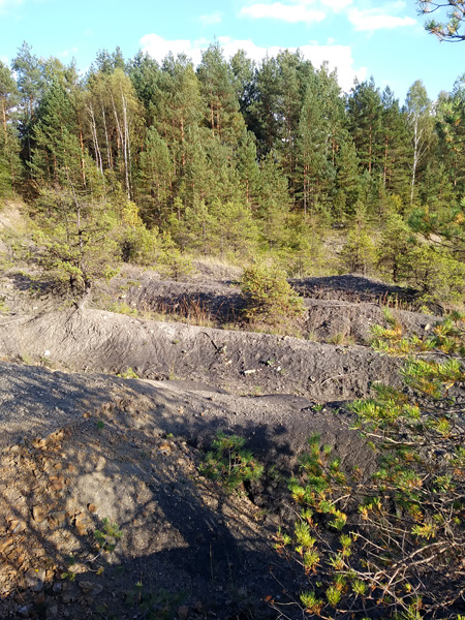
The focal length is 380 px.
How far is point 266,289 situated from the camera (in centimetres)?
860

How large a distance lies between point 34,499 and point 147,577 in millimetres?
1026

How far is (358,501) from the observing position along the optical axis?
3438 millimetres

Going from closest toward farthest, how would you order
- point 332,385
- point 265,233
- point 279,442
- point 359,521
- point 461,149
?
point 461,149, point 359,521, point 279,442, point 332,385, point 265,233

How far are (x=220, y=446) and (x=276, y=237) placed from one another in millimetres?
19369

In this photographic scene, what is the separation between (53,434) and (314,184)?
25758mm

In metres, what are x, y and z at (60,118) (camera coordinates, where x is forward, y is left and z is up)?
(25.09, 11.24, 12.53)

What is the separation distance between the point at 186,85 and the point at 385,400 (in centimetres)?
2832

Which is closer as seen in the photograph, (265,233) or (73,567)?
(73,567)

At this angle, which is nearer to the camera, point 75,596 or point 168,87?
point 75,596

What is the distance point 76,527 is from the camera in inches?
113

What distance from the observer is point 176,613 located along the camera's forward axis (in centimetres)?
261

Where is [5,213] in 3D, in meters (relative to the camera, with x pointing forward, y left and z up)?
(23.81, 14.07, 5.99)

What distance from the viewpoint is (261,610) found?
9.27ft

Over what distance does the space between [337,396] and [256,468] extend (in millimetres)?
2803

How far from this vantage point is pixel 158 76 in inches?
1172

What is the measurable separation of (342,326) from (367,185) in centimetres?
2041

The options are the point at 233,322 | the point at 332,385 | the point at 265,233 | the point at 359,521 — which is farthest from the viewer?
the point at 265,233

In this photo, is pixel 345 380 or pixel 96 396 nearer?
pixel 96 396

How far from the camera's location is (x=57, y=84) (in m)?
26.7

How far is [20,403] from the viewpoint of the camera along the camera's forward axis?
3986mm

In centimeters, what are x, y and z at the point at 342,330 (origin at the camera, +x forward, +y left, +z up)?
(841, -241, -44)

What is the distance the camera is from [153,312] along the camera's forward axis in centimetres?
998
